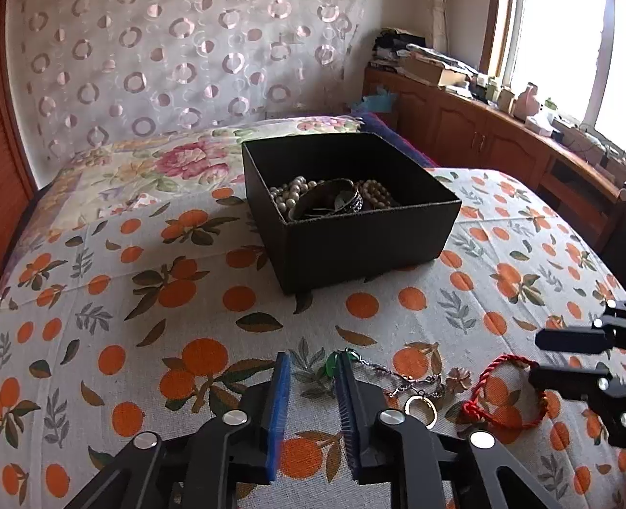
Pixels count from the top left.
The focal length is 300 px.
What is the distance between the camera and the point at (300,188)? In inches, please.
~9.4in
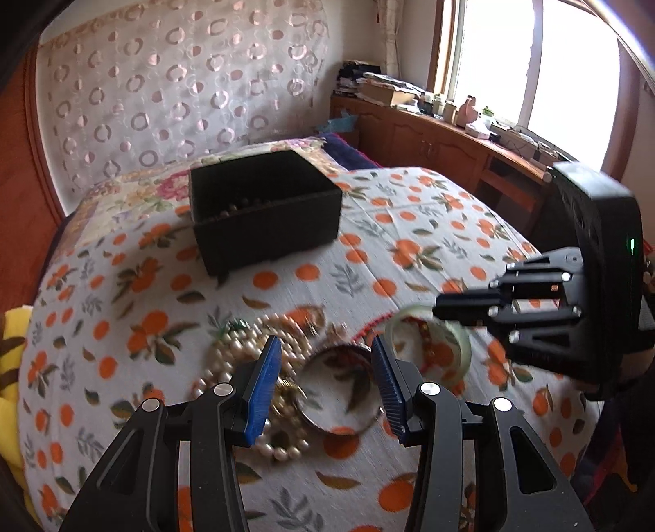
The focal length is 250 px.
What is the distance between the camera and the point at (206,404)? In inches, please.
~2.6in
